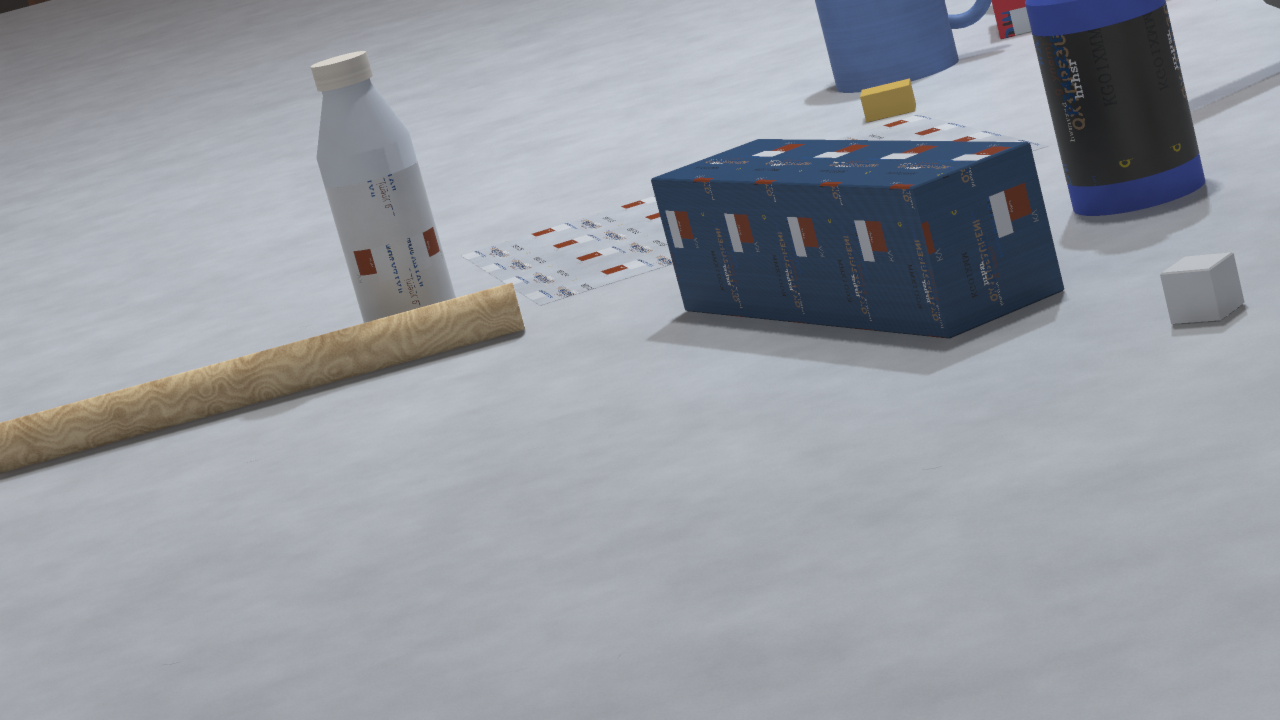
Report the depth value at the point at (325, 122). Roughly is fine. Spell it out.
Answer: One hundred sixty centimetres.
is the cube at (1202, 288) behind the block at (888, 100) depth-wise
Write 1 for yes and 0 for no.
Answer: 0
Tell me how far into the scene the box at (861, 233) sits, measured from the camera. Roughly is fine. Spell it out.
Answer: One hundred thirty-seven centimetres.
